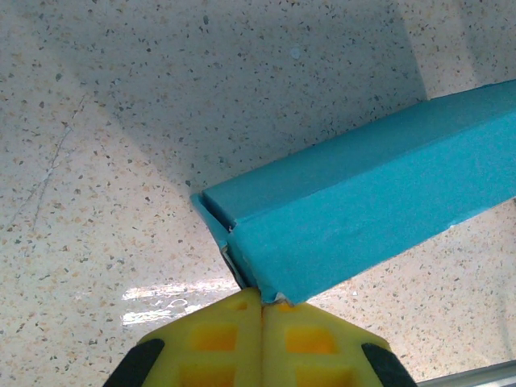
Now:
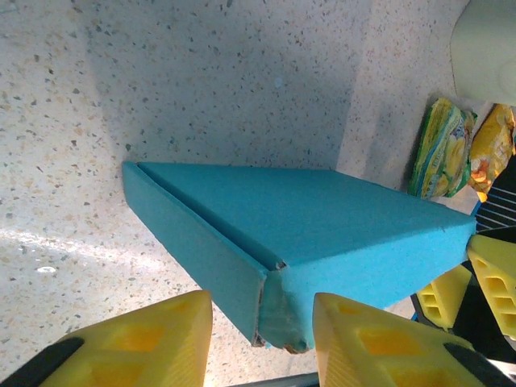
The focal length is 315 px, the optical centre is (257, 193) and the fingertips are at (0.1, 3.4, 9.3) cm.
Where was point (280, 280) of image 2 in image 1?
[235, 241]
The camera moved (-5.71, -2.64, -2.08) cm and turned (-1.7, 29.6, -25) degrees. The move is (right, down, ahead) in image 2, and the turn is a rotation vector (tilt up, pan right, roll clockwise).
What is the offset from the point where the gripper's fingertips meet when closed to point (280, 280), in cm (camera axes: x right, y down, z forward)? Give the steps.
Same point in image 1: (235, 241)
Lens distortion: small
With the camera's turn undone = (235, 241) rotated by (1.7, -29.6, 25) degrees = (32, 183)
Shift in x = 32 − 280 = -248 px
Pixels from centre = 32 − 257 = -225 px
Depth = (focal length × move right − pixels from centre × move ahead) / shift = (315 × (-5.71) − (-225) × (-2.08)) / (-248) = (-1798.65 − 468) / (-248) = -2266.65 / (-248) = 9.1 cm
Right of the camera = (x − centre x) × depth / focal length = (280 − 257) × 9.1 / 315 = 0.7 cm
Down from the camera = (y − centre y) × depth / focal length = (280 − 193) × 9.1 / 315 = 2.5 cm
Offset = (right, down, depth) − fingertips = (0.7, 2.5, 9.1) − (0.1, 3.4, 9.3) = (0.6, -0.9, -0.2) cm
Between the fingers? yes
